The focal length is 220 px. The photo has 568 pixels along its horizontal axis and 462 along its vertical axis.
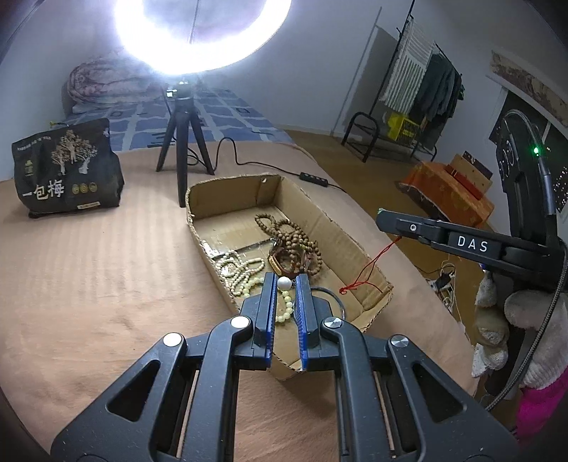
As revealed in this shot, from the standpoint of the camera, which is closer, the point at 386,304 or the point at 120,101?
the point at 386,304

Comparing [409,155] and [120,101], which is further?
[409,155]

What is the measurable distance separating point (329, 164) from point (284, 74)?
0.825 meters

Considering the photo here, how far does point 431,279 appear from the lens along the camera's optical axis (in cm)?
86.1

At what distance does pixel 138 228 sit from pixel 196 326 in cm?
17.6

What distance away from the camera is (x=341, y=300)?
0.900 feet

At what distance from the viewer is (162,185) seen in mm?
362

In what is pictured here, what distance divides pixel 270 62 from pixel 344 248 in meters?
1.624

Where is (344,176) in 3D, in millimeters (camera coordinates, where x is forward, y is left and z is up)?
(1415, -399, 319)

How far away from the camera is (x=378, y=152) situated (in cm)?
207.8

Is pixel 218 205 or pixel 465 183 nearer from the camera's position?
pixel 218 205

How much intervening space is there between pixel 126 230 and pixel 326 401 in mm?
344

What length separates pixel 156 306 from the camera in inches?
8.02

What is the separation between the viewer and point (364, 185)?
1.409m

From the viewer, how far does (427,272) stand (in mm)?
900

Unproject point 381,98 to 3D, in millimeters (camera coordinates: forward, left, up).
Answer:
(1520, -824, 1075)

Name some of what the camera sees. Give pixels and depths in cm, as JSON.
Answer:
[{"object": "white bead", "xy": [284, 283], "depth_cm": 12.4}]

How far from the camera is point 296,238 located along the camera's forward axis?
295mm
